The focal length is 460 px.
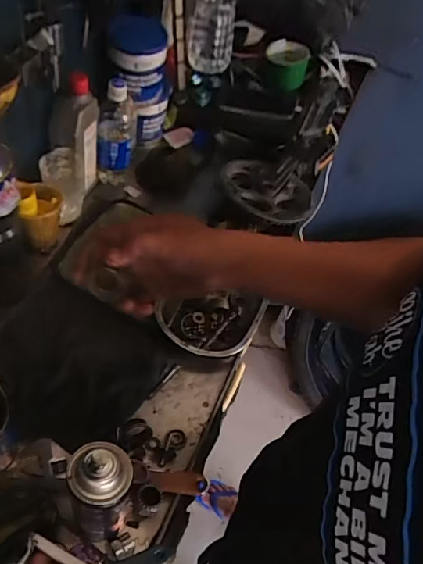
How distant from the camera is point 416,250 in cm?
49.4

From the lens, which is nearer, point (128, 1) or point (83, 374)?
point (83, 374)

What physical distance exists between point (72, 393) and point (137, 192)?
0.450 metres

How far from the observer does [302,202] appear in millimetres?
930

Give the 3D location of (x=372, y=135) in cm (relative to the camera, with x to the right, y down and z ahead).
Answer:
(38.9, -32.8, 140.0)

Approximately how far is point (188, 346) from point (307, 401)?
1074 millimetres

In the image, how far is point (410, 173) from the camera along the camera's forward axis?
147.6cm

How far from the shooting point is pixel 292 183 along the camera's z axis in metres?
0.961

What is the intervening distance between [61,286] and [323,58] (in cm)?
79.6

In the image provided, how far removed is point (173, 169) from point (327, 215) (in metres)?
0.655

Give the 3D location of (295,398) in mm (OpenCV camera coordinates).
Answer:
(287, 418, 1612)

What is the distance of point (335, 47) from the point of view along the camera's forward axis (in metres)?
1.294

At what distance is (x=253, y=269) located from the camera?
18.73 inches

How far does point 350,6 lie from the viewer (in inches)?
49.80

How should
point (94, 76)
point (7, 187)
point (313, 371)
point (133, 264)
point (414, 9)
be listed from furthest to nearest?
point (313, 371) > point (414, 9) > point (94, 76) > point (7, 187) > point (133, 264)

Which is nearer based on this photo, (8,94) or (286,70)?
(8,94)

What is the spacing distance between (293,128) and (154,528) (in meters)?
0.821

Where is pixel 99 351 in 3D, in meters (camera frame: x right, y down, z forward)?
(-0.171, 0.111, 0.689)

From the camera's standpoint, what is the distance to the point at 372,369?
310 mm

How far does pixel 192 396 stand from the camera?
65.3 centimetres

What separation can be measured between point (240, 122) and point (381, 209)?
63.3 cm

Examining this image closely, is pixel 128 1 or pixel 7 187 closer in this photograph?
pixel 7 187

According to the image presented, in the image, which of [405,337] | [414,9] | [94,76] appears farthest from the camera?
[414,9]
